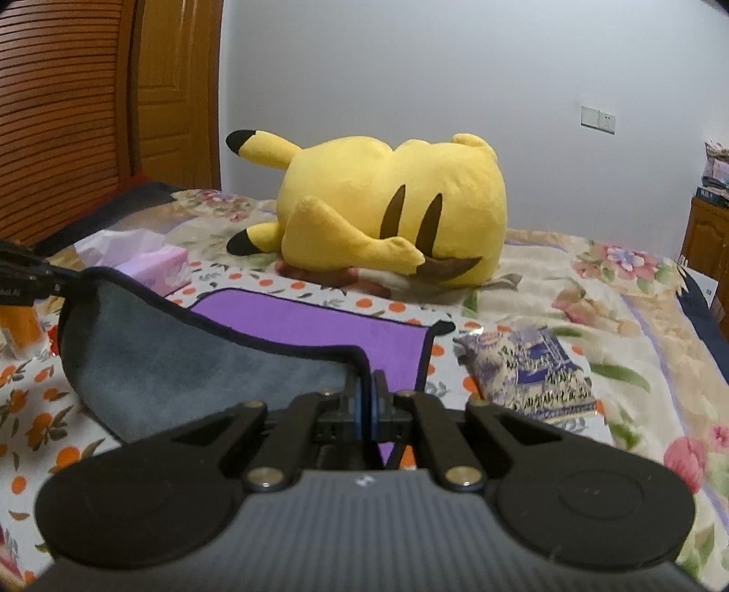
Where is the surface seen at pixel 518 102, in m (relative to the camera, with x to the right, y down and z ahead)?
(0.667, -0.861, 1.185)

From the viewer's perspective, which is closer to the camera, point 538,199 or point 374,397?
point 374,397

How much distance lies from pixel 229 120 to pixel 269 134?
59.19 inches

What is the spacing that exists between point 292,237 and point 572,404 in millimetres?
413

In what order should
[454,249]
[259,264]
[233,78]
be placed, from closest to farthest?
[454,249]
[259,264]
[233,78]

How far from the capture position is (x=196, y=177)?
1654mm

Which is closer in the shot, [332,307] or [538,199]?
[332,307]

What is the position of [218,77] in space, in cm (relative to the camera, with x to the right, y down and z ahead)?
(-87.7, -131.7, 153.9)

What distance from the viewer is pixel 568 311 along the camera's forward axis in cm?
46.8

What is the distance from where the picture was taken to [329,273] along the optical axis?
0.531 meters

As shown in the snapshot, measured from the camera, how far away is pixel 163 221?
717mm

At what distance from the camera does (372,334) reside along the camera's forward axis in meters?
0.365

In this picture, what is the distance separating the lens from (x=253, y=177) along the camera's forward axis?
1788mm

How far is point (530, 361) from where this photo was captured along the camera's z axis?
0.932 ft

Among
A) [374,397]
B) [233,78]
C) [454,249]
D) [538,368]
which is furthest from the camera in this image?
[233,78]

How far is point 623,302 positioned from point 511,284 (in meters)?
0.244

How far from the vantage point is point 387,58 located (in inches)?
50.36

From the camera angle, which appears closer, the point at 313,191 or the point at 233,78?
the point at 313,191

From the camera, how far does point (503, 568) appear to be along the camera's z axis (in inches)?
1.28

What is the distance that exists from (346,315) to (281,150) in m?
0.344

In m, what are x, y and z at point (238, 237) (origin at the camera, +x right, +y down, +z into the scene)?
(-0.253, -0.123, 0.624)

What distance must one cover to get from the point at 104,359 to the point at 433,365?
293 millimetres

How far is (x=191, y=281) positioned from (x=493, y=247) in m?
0.457
